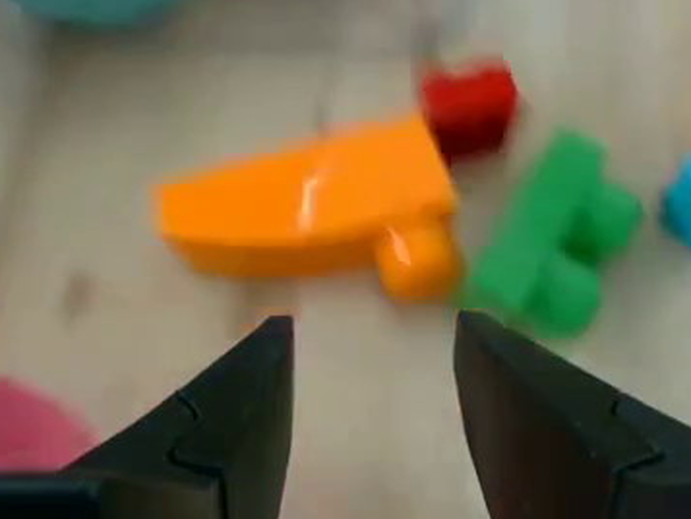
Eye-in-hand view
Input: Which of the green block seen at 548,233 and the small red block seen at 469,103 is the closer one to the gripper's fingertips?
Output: green block
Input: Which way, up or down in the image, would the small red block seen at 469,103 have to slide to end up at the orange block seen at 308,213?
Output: down
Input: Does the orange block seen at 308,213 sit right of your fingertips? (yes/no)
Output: No.
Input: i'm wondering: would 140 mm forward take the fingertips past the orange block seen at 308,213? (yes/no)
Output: Yes.
